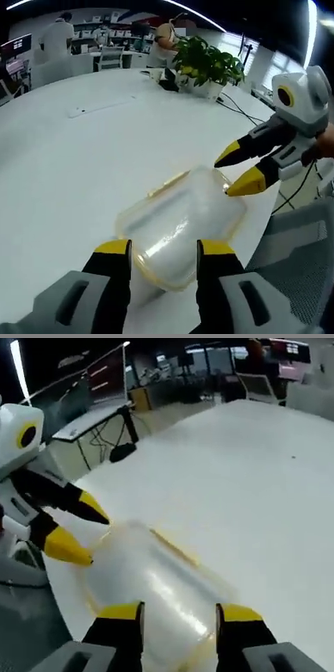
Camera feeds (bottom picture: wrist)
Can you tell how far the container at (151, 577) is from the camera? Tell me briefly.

9.4 inches from the camera.

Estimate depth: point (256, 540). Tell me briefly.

Maybe 9.4 inches.

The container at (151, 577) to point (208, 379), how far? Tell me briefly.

About 189.8 inches.

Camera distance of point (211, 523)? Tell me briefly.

Approximately 11.2 inches.

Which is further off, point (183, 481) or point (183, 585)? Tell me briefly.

Looks like point (183, 481).

